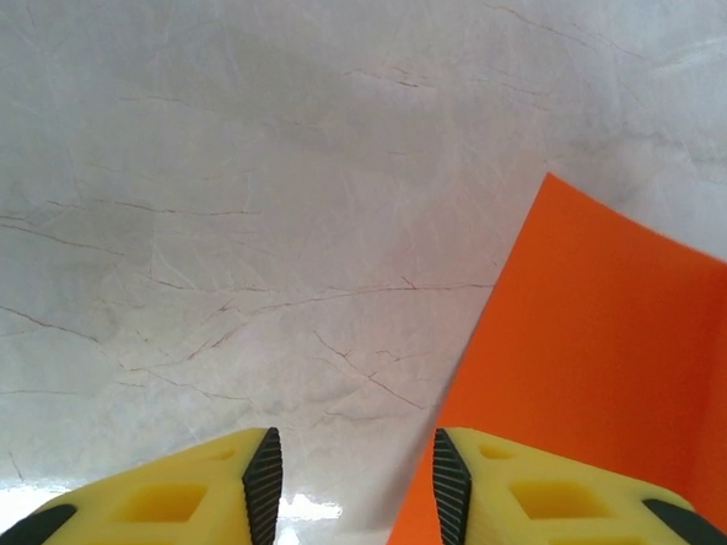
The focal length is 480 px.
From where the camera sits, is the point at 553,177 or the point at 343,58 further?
the point at 553,177

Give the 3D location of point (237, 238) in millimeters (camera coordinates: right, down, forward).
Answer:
(-42, -11, 161)

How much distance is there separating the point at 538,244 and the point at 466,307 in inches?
1.96

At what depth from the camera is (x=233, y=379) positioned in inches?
6.44

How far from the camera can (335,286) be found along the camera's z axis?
0.179 m

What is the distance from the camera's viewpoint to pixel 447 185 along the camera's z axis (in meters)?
0.200

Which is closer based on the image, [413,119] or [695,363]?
[413,119]

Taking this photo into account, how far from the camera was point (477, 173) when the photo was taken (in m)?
0.208

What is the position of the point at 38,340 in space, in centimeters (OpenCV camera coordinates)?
(-9.3, 2.0, 13.5)

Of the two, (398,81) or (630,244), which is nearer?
(398,81)

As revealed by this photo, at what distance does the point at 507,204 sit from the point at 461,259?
36 mm

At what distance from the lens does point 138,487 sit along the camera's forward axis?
0.068 m

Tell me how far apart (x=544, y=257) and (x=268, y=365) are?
13.8cm

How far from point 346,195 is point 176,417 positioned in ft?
0.317

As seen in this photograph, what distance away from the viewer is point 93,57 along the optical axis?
13.7 centimetres

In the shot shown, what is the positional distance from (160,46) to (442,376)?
0.161 m

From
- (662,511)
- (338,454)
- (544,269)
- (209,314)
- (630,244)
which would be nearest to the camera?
(662,511)

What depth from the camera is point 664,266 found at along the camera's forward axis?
26.4 cm

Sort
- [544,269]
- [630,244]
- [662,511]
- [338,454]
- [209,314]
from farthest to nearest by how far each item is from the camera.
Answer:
[630,244] > [544,269] > [338,454] > [209,314] > [662,511]

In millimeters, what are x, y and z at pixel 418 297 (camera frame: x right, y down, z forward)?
(22, 10, 198)

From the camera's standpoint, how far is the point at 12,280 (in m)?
0.131

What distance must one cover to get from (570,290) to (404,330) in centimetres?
9.2

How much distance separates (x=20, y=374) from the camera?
134 millimetres
